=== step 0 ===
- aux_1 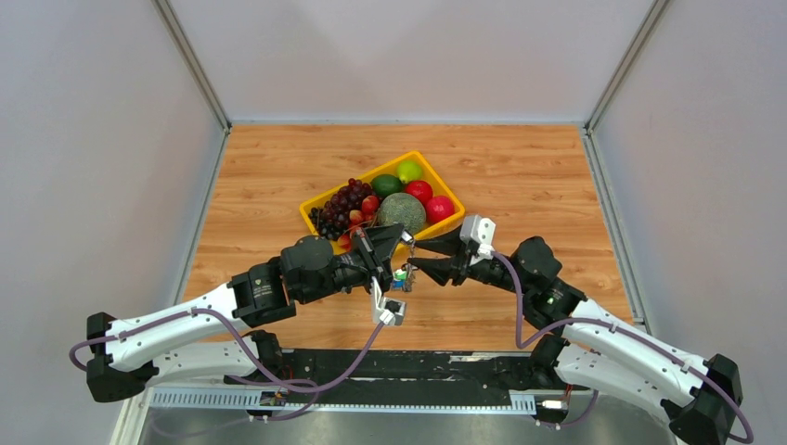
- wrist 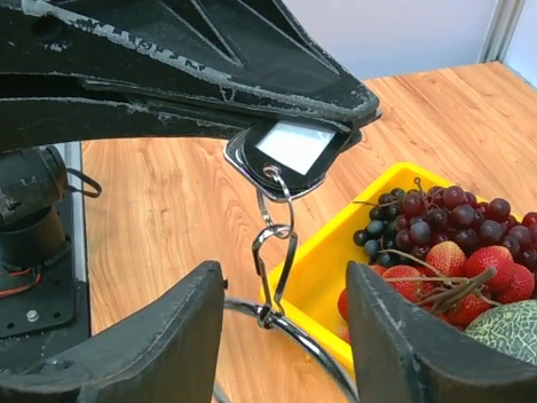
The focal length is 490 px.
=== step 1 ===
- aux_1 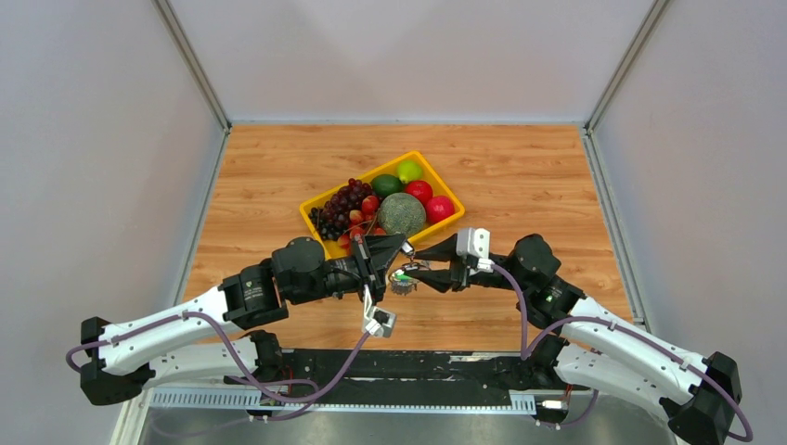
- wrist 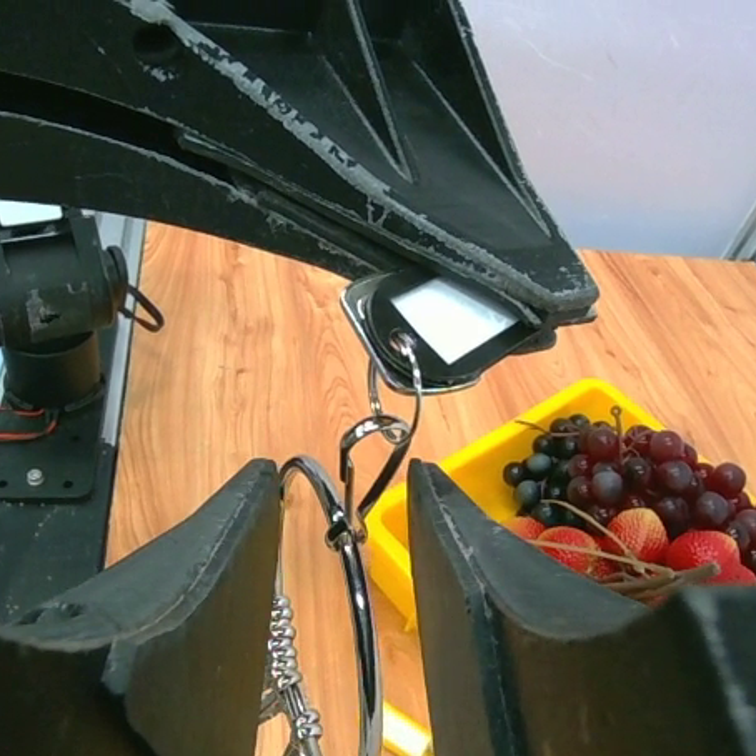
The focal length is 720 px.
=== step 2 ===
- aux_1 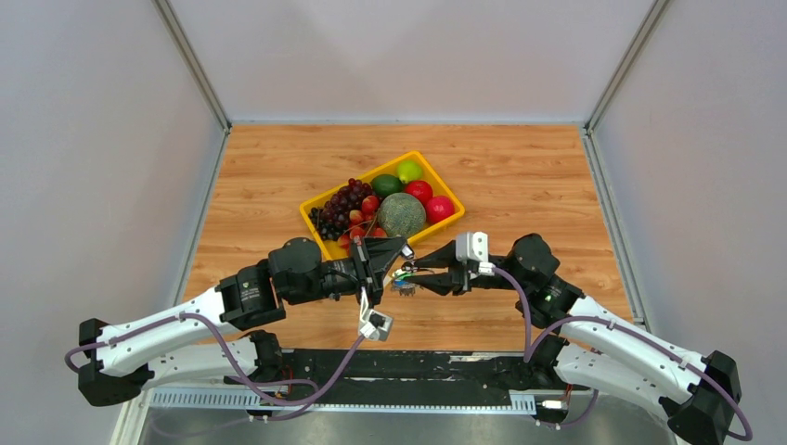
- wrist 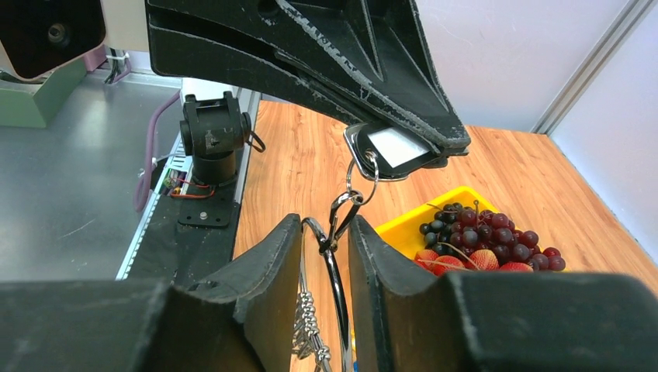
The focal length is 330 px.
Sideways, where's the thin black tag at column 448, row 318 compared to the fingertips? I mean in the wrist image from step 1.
Roughly 22 millimeters right for the thin black tag at column 448, row 318.
